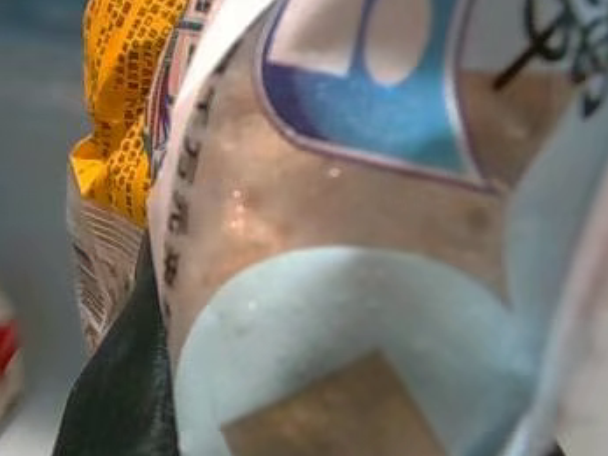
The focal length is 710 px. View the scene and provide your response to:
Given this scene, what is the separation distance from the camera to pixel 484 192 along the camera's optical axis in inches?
2.43

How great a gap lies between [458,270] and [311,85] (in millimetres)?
20

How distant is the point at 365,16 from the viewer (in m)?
0.060

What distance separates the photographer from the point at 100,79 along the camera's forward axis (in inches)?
4.29

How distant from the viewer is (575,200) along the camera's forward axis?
64mm

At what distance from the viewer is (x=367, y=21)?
0.197 ft

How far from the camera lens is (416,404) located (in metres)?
0.064

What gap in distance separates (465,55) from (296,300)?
25 mm

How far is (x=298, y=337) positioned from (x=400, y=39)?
0.088 feet

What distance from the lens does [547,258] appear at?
0.209 ft

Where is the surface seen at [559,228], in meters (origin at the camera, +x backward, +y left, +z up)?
(-0.064, -0.022, 0.000)

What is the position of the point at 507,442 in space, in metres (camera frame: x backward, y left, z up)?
(-0.065, -0.017, -0.018)

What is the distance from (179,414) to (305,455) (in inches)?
0.46

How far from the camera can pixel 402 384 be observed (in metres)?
0.063

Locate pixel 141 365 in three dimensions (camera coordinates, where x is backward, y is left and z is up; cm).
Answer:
(-6.6, 1.5, -1.3)

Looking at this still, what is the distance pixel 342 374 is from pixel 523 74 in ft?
0.096

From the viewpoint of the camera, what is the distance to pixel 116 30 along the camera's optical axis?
107 mm
